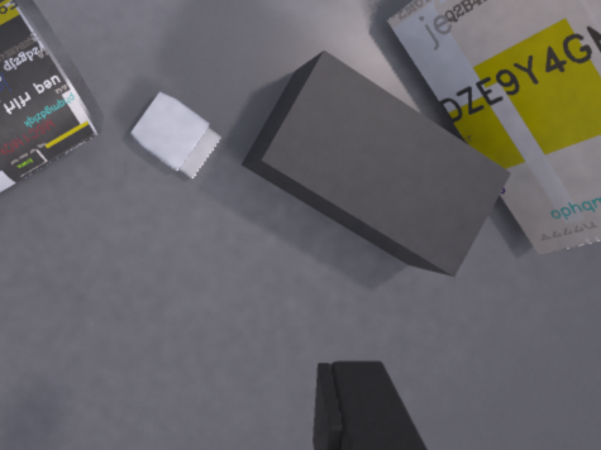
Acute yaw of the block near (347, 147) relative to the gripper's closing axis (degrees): 30°
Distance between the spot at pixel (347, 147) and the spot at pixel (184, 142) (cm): 6 cm
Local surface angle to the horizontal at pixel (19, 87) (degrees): 13°
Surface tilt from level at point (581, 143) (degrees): 62°
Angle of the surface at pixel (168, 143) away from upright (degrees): 90°
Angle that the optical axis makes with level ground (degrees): 74°
